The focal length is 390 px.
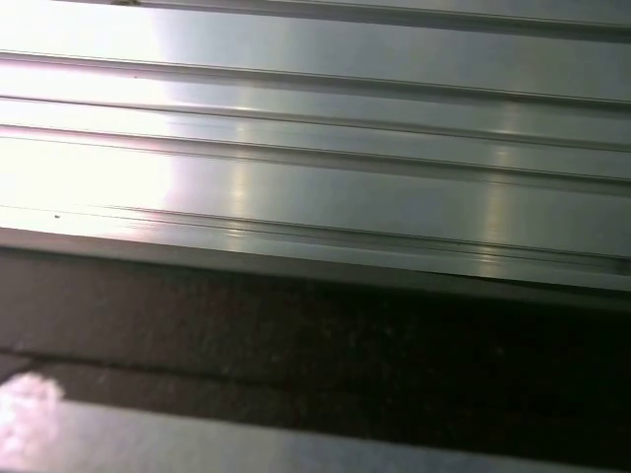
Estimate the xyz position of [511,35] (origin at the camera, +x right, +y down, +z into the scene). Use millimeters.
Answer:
(100, -105, 196)

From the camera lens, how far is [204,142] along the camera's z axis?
207 millimetres

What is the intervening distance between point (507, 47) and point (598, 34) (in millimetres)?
44

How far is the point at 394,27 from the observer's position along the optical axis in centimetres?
19.9

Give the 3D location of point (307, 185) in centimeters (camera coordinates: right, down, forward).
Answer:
(-0.4, -3.1, 21.3)

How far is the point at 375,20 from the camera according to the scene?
0.199m

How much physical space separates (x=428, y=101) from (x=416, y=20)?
1.64 inches

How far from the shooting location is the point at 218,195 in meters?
0.213

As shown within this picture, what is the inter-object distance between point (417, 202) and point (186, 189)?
126 mm

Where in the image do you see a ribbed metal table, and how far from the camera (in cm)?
[316, 147], 20.0 cm

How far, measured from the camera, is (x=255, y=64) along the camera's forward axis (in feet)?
0.668

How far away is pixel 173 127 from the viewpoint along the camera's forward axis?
0.205 metres

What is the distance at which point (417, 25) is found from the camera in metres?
0.198

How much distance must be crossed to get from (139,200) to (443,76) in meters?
0.173

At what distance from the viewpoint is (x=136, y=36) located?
0.205 meters
